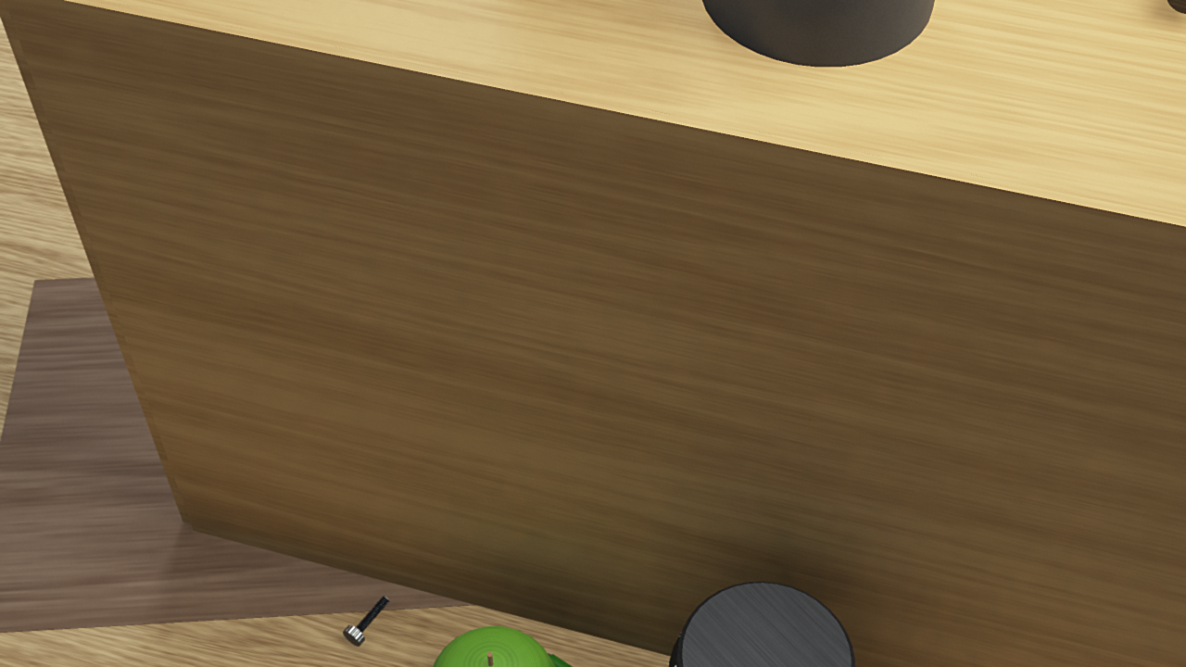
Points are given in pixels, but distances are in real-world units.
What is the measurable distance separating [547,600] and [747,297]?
0.935 feet

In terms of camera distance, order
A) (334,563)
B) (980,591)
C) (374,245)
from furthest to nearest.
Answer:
(334,563) > (980,591) > (374,245)

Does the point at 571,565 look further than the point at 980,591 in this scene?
Yes

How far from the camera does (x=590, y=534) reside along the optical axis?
76.2 centimetres

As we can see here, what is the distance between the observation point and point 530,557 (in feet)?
2.610

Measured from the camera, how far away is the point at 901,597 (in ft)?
2.382

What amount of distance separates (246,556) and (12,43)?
35.0 cm

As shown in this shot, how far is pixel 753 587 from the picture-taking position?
697 mm

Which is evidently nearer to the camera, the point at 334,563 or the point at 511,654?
the point at 511,654

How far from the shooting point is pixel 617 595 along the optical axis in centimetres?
79.9

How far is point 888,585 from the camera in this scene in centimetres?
72.2

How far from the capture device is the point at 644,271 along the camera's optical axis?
1.989 feet

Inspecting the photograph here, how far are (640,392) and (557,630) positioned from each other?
22.6cm

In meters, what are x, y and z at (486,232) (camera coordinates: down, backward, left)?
(-0.040, -0.616, 0.042)

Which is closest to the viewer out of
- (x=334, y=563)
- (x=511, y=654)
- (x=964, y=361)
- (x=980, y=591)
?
(x=964, y=361)

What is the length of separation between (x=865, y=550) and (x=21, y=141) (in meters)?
0.683

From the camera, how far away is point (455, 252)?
2.068ft

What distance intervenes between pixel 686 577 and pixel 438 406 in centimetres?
15.4

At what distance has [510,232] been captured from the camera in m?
0.611

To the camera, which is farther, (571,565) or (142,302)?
(571,565)

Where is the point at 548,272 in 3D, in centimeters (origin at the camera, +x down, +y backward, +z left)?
(-2.4, -62.3, 1.8)

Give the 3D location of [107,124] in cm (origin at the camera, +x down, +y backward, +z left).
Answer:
(-8.5, -63.2, 19.6)

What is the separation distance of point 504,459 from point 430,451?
39 millimetres
